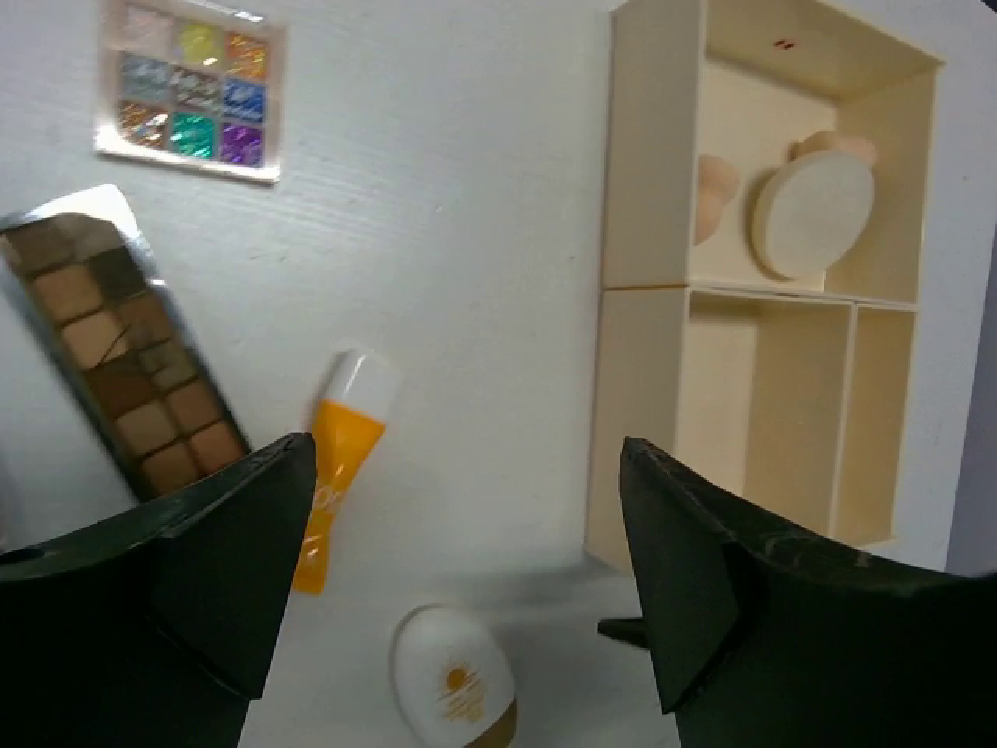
With pixel x increasing to the right, is the disc at column 810, row 214's x-coordinate minus the image centre's x negative or positive? -> positive
Is nudging the square palette at column 190, row 91 to the left in the camera frame the way to close the gap between it and the gripper? -> no
With the photo rotated by two full turns, is the disc at column 810, row 214 to the right or left of the square palette at column 190, row 91? -> right
If the square palette at column 190, row 91 were moved to exactly where the disc at column 810, row 214 is, would it look smaller in the photo? -> yes
